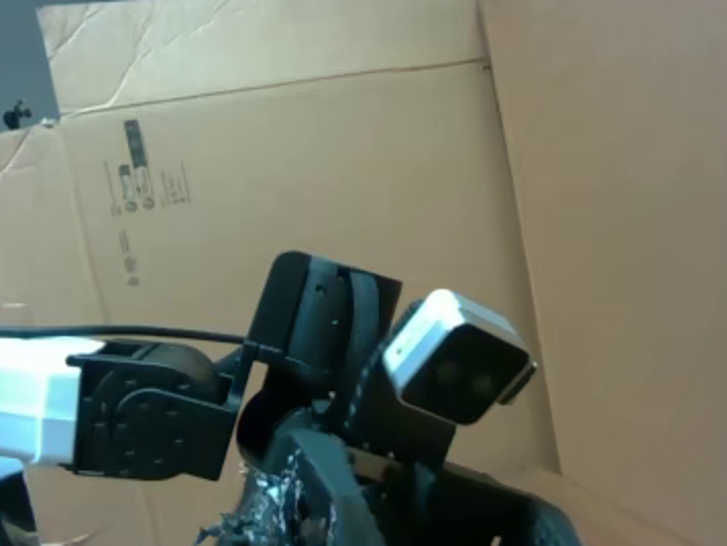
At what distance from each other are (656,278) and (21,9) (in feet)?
10.95

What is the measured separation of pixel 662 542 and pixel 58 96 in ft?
3.15

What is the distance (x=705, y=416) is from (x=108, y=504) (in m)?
0.77

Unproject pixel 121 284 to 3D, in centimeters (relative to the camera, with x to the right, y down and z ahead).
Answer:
(-33.7, 1.6, 89.6)

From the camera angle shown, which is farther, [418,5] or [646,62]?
[418,5]

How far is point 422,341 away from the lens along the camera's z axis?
0.26 meters

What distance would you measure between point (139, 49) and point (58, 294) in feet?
1.18

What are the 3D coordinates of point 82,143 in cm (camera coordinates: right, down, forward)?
(-38.6, -17.7, 88.3)

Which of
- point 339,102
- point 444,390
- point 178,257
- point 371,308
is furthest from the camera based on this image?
point 339,102

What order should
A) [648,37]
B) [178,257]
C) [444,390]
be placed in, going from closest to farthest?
[444,390] < [648,37] < [178,257]

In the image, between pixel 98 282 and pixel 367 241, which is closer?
pixel 98 282

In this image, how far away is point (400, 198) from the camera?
101.2cm

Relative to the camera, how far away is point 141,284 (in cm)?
90.4

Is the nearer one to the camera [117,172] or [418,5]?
[117,172]

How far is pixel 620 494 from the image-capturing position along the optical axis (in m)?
0.88

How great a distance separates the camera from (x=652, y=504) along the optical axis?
0.82 metres

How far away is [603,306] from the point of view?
827 mm

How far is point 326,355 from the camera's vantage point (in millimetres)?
314

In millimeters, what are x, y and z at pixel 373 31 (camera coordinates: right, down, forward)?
(14, -366, 1008)

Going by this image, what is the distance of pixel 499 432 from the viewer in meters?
1.08

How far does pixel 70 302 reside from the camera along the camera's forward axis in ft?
2.86

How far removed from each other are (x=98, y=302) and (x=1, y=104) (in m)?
2.71

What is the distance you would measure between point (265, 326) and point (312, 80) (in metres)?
0.73
